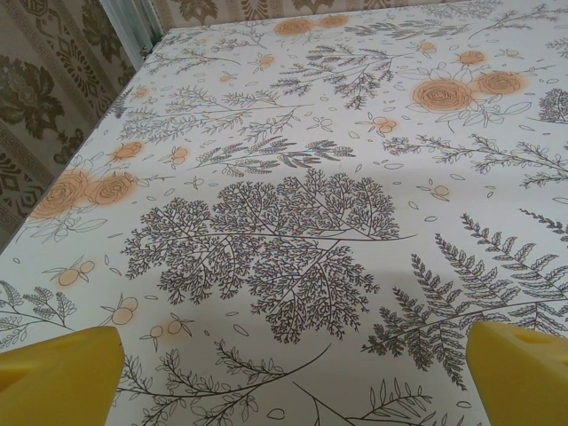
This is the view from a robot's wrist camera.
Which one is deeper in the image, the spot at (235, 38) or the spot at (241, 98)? The spot at (235, 38).
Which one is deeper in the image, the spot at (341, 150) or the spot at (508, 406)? The spot at (341, 150).
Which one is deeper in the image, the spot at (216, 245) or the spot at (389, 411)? The spot at (216, 245).
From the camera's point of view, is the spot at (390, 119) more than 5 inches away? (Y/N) Y.
